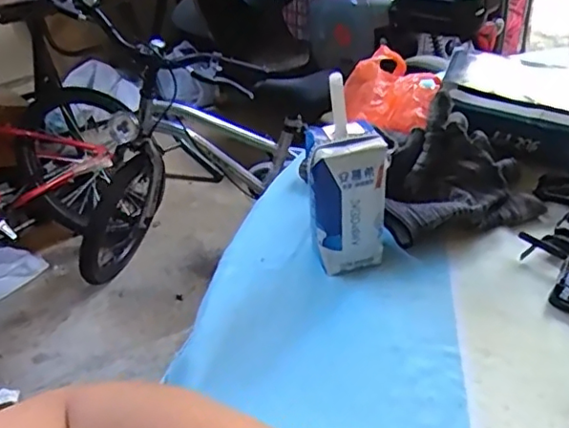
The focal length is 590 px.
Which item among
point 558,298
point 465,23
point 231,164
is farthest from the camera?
point 465,23

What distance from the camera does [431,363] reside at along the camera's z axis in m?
0.361

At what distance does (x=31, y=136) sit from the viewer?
1852mm

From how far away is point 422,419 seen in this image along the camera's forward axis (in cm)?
33.1

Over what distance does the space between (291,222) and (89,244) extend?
3.962 ft

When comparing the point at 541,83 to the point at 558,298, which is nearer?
the point at 558,298

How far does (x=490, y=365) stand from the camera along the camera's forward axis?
0.356m

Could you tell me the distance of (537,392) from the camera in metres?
0.338

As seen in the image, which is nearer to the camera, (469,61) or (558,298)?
(558,298)

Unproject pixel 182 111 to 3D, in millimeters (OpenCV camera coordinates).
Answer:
(-259, -262, 1494)

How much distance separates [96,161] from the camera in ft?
6.118

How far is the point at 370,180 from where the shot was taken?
0.390 metres

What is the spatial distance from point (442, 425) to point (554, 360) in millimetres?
87

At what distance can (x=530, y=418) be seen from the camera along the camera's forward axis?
0.325 metres

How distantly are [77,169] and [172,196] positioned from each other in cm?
38.4

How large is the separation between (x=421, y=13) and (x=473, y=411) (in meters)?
1.850

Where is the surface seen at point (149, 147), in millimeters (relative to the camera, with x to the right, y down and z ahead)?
(-343, -169, 1489)

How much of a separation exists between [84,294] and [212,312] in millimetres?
1413

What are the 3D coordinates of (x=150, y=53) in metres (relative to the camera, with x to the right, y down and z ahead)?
(-0.313, -0.375, 1.365)

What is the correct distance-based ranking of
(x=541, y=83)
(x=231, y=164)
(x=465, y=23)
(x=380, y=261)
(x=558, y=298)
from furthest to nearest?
(x=465, y=23) > (x=231, y=164) > (x=541, y=83) > (x=380, y=261) > (x=558, y=298)

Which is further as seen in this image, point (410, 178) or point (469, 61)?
point (469, 61)

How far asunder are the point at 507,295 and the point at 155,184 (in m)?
1.349

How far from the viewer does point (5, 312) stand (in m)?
1.652
